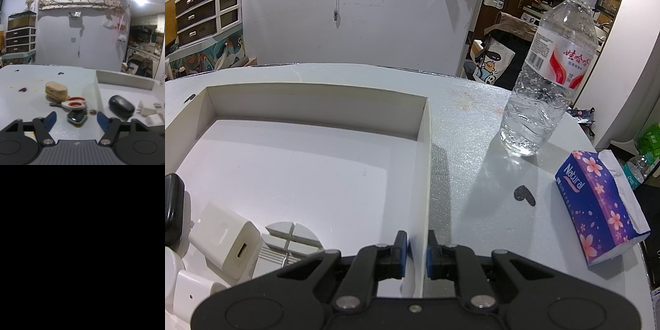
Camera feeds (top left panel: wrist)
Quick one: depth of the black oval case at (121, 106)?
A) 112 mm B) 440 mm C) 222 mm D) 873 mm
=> C) 222 mm
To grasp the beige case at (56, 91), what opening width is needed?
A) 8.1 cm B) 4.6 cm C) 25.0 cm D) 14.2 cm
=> B) 4.6 cm
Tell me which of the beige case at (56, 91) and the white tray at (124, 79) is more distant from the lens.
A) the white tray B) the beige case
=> A) the white tray
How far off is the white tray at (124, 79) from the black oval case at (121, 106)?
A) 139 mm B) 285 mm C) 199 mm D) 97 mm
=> C) 199 mm
